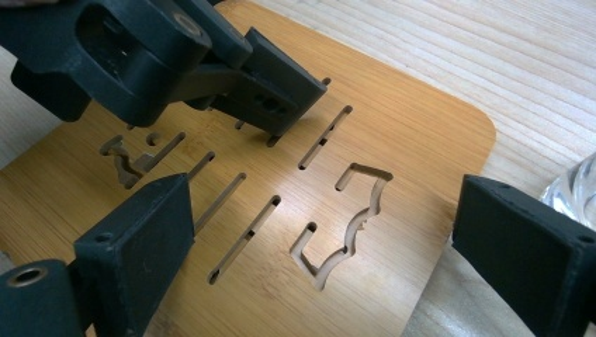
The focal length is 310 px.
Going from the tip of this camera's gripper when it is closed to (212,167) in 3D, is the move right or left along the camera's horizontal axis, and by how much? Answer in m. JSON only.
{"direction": "left", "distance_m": 0.037}

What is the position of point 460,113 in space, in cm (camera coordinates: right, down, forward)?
(5.7, -1.9, 10.6)

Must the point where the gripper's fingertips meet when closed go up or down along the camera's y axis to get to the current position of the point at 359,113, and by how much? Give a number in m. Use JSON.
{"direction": "up", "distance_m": 0.026}

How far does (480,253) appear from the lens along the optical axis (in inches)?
3.13

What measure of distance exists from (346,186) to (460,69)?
0.324 ft

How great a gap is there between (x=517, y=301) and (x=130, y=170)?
11.6 centimetres

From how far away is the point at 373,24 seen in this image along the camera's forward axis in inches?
6.45

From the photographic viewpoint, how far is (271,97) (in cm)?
9.2

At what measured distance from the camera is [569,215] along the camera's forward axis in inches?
4.20

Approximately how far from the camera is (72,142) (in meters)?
0.11

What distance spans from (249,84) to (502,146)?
110 millimetres

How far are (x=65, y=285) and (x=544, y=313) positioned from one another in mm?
90

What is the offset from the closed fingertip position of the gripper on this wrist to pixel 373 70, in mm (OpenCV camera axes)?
(21, -45, 7)

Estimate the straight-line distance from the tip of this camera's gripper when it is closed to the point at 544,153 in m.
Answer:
0.10

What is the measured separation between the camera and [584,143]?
12.8cm

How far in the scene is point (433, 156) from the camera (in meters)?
0.10

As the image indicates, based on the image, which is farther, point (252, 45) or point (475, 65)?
point (475, 65)

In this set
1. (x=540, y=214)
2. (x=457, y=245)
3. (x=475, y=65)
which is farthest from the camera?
(x=475, y=65)

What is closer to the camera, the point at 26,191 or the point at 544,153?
the point at 26,191

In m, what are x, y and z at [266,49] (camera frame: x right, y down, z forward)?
(-0.008, -0.032, 0.083)

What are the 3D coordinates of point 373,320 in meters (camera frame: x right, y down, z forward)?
(0.020, 0.040, 0.079)

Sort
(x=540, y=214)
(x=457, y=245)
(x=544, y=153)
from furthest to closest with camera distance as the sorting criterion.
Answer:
1. (x=544, y=153)
2. (x=457, y=245)
3. (x=540, y=214)

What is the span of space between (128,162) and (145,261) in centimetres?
5.3

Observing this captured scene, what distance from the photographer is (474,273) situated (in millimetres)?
105

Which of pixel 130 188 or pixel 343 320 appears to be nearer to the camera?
pixel 343 320

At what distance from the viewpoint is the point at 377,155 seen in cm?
10.0
